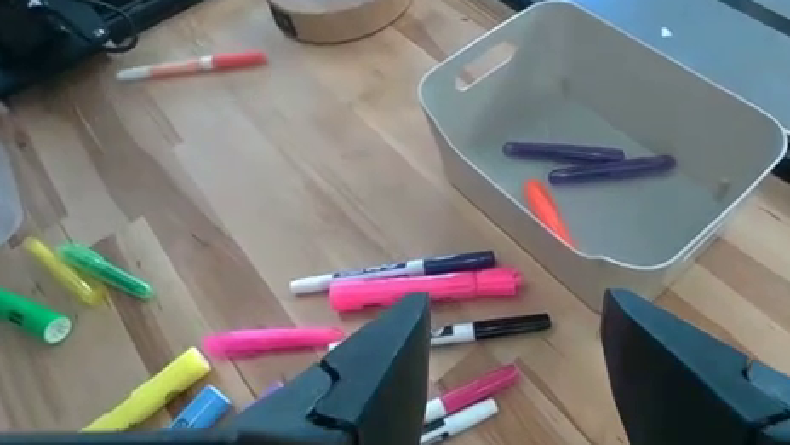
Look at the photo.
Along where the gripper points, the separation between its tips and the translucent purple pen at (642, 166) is 28.4 cm.
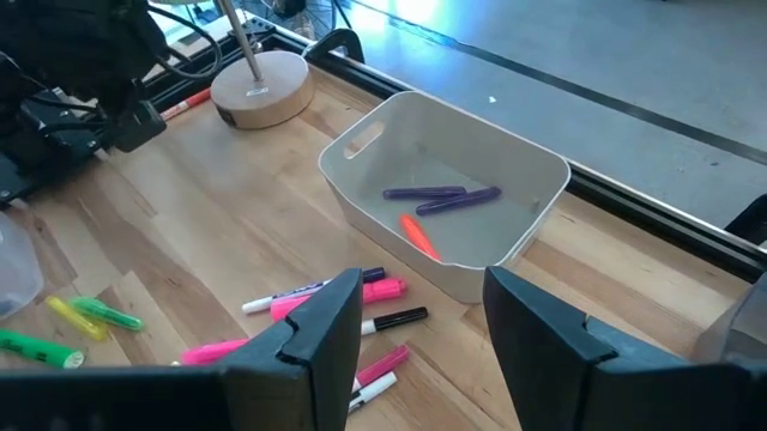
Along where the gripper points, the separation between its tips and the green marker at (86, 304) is 22.7 cm.
